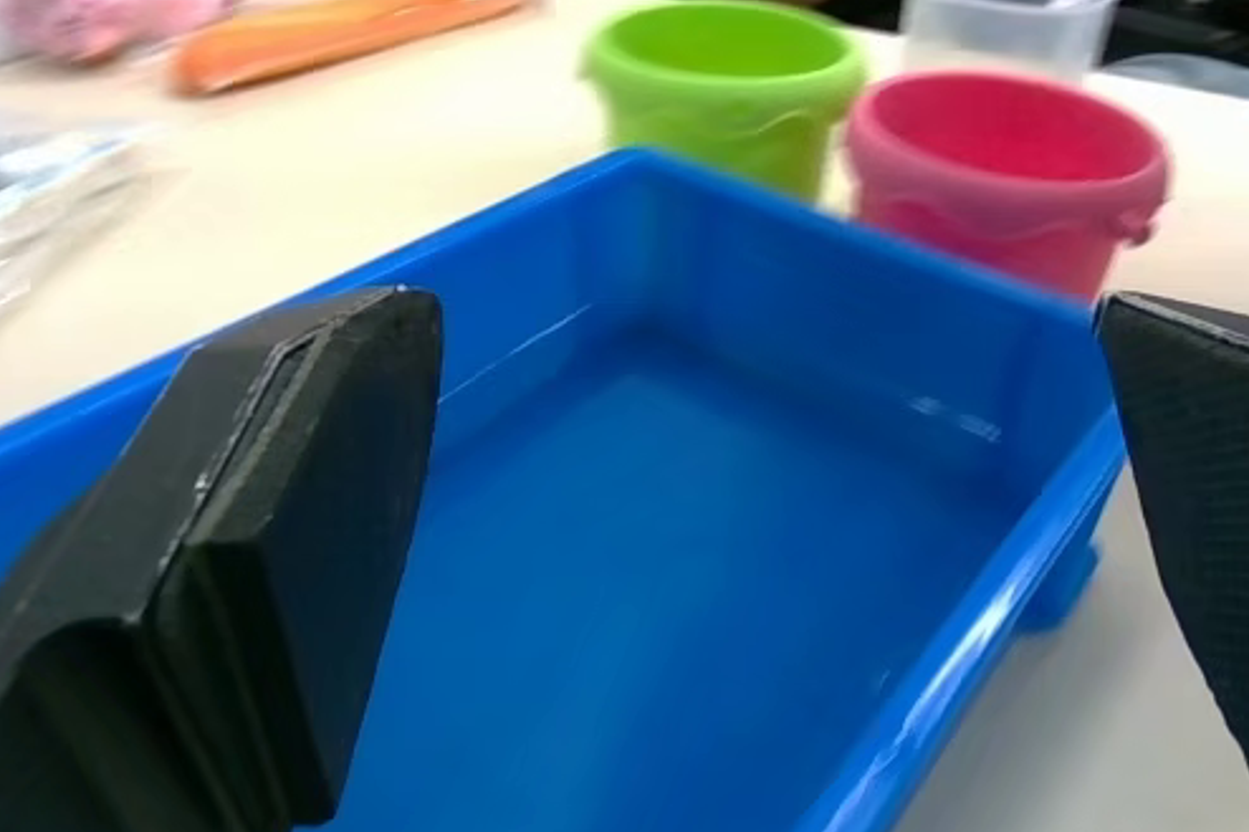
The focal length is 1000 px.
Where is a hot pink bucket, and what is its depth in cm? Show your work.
Location: (1063, 190)
Edge pixels: (854, 115), (1154, 222)
Span in the image = sqrt((1154 - 854)^2 + (222 - 115)^2) = 319 px
Physical span ≈ 10.4 cm
Depth = focal length * physical span / span in the image = 1000 * 10.4 / 319 = 32.6 cm
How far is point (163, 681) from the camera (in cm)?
5.6
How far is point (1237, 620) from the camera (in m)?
0.076
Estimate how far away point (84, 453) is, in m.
0.222
